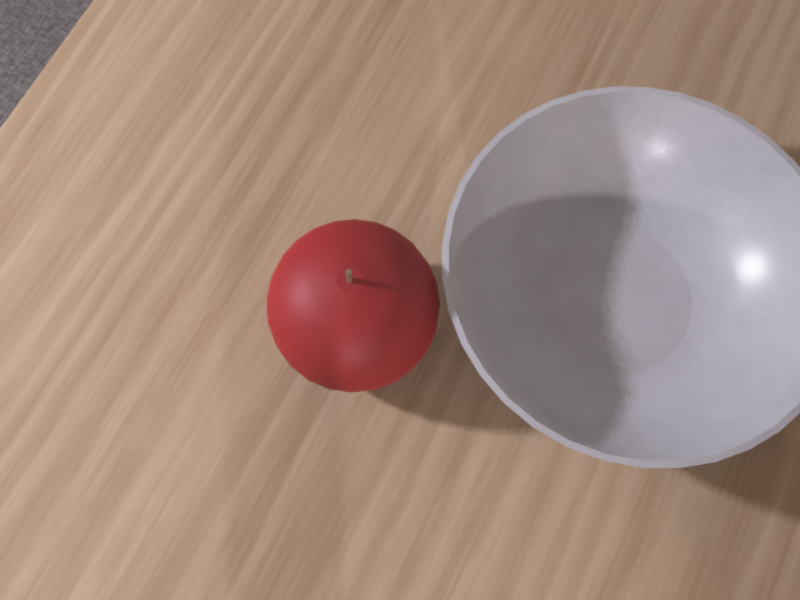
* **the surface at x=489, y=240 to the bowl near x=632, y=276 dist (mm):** 76
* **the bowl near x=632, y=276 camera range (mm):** 431
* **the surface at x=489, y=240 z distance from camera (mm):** 417
